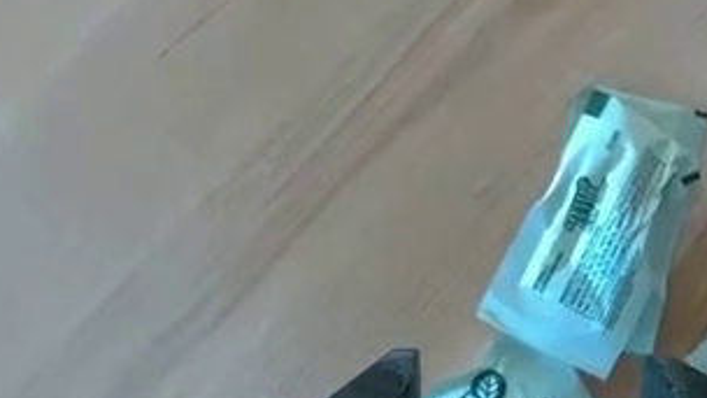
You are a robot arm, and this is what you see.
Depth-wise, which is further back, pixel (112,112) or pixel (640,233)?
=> pixel (112,112)
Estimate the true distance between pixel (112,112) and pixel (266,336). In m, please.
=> 0.066 m
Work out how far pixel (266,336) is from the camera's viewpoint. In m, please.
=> 0.192 m
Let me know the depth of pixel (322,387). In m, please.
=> 0.190 m
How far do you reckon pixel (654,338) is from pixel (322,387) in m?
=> 0.085 m
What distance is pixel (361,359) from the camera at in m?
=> 0.189 m
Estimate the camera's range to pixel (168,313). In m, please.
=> 0.196 m
